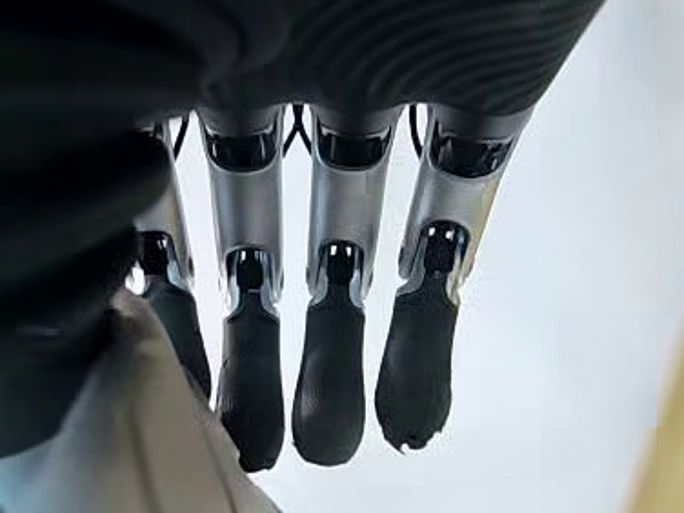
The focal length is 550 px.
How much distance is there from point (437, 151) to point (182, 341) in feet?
0.213

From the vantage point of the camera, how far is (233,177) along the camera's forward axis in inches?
4.53

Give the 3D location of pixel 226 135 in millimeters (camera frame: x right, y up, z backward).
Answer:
(-22, 23, -106)

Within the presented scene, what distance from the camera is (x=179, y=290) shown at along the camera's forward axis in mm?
121

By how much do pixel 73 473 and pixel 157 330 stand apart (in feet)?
0.078

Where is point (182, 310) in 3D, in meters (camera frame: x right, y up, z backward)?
(-0.035, -0.012, -0.119)

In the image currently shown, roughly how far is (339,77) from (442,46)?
1.3cm

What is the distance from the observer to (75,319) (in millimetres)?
55

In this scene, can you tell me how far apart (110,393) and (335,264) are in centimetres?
8.3

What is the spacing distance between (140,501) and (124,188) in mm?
34

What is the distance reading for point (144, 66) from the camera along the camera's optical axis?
47mm

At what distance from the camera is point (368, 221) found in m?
0.134

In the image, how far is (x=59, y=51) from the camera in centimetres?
4.1

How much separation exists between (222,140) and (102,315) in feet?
0.180

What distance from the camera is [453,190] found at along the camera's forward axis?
0.399 ft

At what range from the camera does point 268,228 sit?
0.130 m

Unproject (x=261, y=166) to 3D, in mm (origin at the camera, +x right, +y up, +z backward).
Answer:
(-17, 19, -116)

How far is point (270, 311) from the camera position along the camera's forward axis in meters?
0.136
